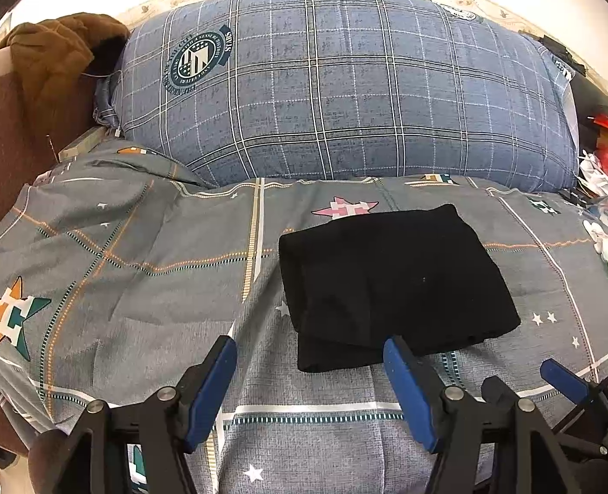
Say the depth of the black pants at (x=392, y=281). Reply in plain English.
The black pants at (x=392, y=281) sit about 191 mm away.
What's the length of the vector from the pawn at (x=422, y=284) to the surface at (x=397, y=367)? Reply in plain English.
I can't answer that: there isn't a pawn in the photo.
Find the distance between the surface at (x=410, y=309) and the surface at (x=98, y=179). Reply in plain English.
roughly 488 mm
Looking at this photo, what's the depth of the grey patterned bedspread at (x=139, y=281)? Reply in plain English.
It's roughly 298 mm from the lens.
Where in the image do you see the large blue plaid pillow, and how far from the camera (in millimeters)?
(x=347, y=91), 438 mm
